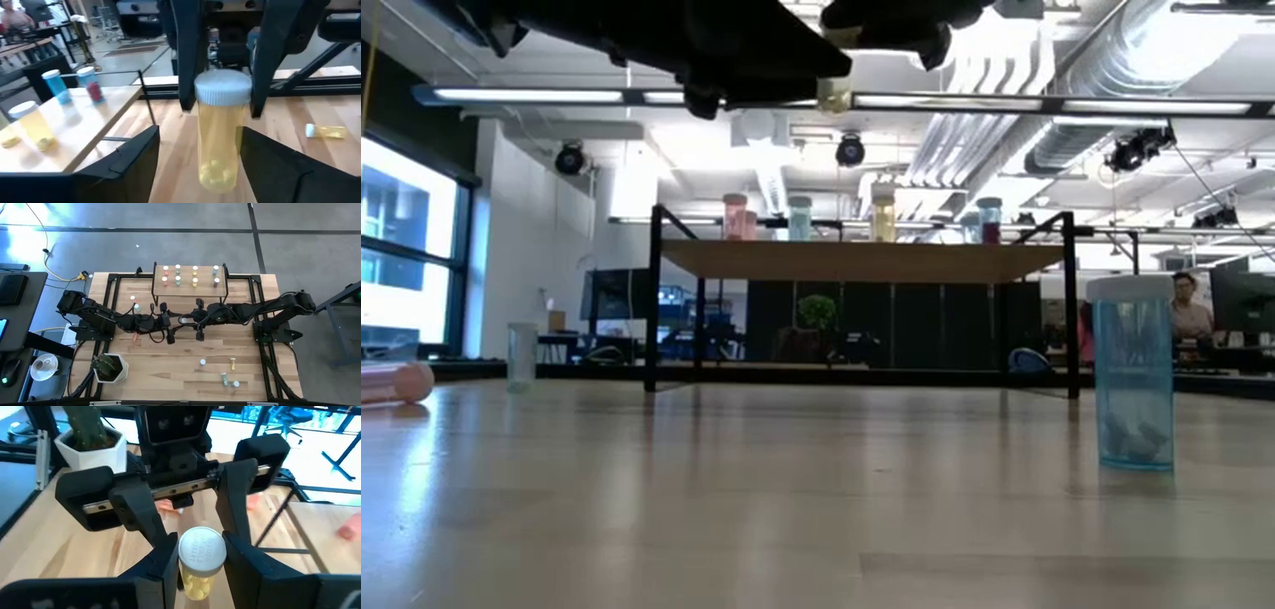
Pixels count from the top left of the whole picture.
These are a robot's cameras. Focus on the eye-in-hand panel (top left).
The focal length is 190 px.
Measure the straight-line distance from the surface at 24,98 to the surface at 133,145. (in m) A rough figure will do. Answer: 3.83 m
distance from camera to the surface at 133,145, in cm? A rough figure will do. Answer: 8 cm
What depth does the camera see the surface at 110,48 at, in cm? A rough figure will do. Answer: 484 cm
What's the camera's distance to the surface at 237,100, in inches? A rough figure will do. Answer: 4 in
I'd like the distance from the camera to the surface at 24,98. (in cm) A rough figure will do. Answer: 305 cm
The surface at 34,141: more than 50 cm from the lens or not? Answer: no
